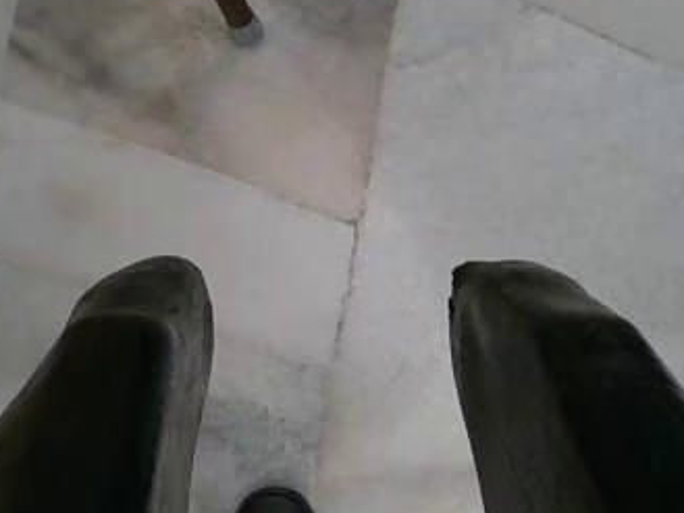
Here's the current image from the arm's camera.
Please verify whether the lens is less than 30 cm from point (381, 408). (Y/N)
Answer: N.
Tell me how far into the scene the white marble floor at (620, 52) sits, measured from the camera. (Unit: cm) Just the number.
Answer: 68.6
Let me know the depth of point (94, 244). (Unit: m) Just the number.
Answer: 0.657
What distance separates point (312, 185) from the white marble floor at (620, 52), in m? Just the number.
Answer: 0.272
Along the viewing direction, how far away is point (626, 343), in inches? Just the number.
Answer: 2.9
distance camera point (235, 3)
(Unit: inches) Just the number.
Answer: 24.4
